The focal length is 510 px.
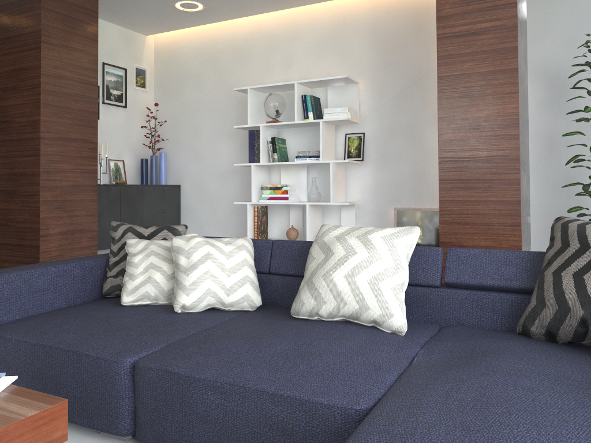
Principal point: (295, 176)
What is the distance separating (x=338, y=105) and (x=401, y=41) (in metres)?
0.77

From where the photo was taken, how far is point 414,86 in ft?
14.2

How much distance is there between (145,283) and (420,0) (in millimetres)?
3313

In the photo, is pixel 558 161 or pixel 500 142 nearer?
pixel 500 142

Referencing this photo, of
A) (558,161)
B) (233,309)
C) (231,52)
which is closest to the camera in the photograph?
(233,309)

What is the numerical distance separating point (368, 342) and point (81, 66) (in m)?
3.58

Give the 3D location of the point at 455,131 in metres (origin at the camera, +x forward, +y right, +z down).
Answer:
(3.05, 0.96, -0.26)

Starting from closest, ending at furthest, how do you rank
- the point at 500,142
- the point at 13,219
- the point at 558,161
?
1. the point at 500,142
2. the point at 558,161
3. the point at 13,219

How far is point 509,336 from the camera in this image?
1.85m

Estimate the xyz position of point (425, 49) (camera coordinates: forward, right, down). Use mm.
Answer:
(4306, 1094, -1071)

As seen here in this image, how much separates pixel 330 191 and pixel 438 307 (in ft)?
7.54

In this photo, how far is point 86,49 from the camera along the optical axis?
14.2ft

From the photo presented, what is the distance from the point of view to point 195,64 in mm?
5423

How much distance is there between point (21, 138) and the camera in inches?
159

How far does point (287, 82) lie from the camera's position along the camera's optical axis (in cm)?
455

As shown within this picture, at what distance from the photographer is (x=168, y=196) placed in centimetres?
527

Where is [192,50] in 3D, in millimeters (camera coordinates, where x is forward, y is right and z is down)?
(5445, -1100, -1342)

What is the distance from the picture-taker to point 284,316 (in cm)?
215

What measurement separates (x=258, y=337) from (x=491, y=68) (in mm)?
2085

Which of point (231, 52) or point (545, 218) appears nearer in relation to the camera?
point (545, 218)

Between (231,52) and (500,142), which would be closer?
(500,142)

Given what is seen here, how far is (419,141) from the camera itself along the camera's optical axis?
431cm

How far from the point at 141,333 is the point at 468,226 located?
1950 mm
